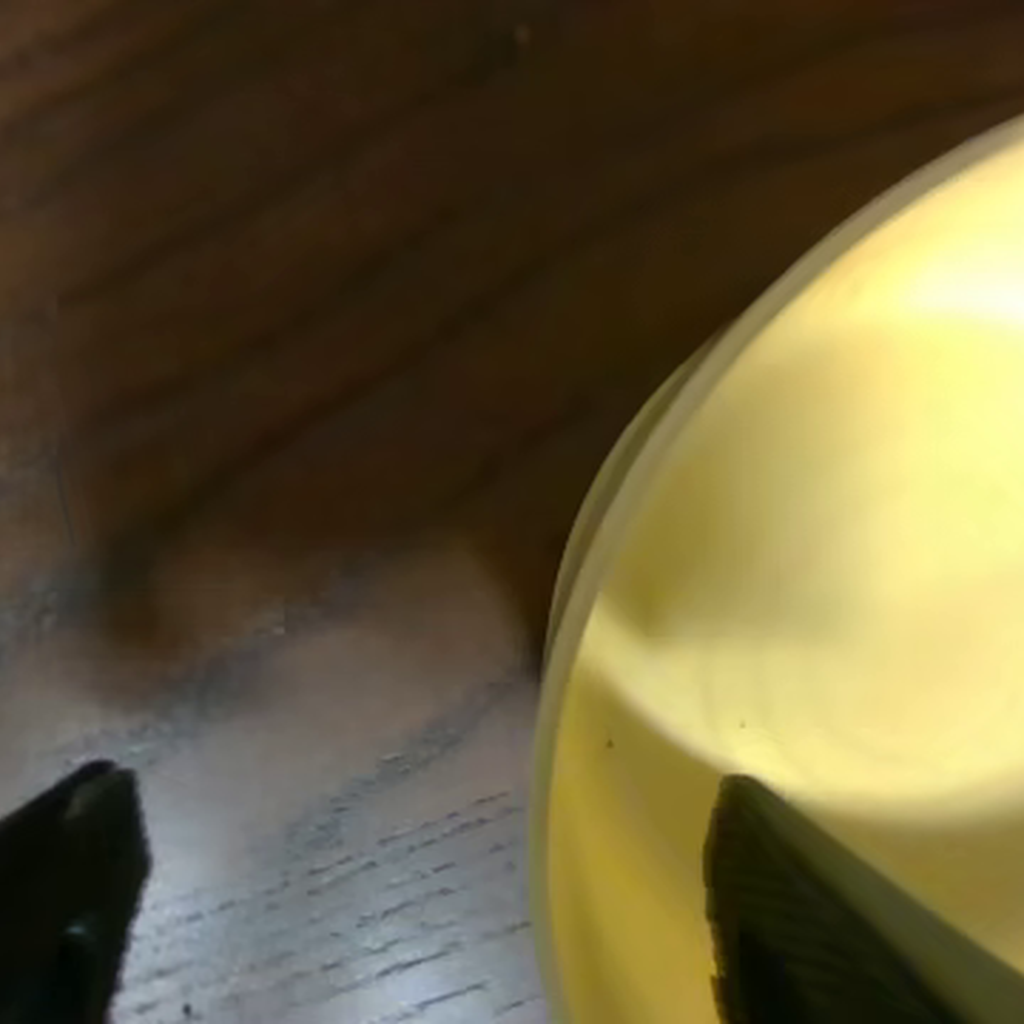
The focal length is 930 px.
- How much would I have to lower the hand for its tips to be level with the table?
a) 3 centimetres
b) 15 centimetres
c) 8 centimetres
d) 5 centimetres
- a
